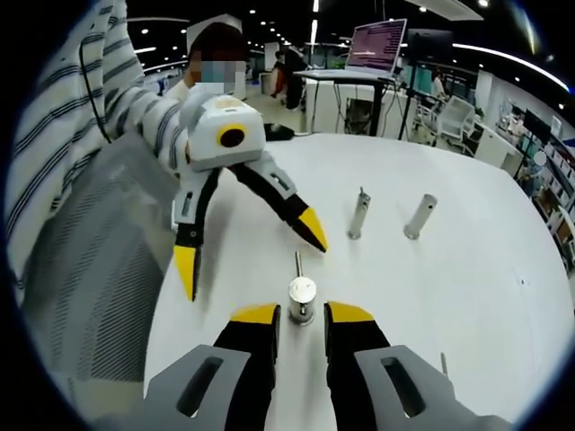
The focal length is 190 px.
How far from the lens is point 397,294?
177mm

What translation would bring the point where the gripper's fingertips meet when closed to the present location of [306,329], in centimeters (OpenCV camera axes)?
(0.6, 4.1, 3.3)

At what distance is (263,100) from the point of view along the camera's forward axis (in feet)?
13.154

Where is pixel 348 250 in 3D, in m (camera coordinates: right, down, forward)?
(0.062, 0.037, 0.221)

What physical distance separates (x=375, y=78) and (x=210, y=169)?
52.7cm

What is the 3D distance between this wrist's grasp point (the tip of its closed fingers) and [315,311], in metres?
0.056

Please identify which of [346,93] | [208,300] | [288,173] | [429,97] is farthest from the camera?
[346,93]

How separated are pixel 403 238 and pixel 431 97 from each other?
170.8cm

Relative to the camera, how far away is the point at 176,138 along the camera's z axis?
0.190 metres

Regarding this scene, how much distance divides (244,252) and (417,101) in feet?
6.797

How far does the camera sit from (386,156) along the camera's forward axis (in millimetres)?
392

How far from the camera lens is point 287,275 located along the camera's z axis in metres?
0.200

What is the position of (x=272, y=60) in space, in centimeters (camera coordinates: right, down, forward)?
(-66.7, -442.6, 389.2)

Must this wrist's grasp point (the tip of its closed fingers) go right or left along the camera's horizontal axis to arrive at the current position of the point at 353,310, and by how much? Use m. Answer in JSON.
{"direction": "right", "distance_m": 0.026}

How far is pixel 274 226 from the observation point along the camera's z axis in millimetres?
248

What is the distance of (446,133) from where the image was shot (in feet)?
5.051

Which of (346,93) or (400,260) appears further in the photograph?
(346,93)

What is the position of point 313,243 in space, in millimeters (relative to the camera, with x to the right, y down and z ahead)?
(18, 26, 201)

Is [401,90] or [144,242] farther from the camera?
[401,90]

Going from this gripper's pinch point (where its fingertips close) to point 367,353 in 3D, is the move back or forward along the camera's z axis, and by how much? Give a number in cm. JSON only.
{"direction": "back", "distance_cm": 7.2}

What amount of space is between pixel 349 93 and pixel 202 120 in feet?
6.180

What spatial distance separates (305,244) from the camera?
22.7 centimetres

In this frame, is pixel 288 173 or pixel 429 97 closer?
pixel 288 173

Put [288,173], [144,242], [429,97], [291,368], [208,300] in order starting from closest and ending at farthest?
[291,368], [208,300], [144,242], [288,173], [429,97]

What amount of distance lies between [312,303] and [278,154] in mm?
331

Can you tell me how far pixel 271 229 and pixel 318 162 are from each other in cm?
18.9

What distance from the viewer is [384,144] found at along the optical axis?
0.443 metres
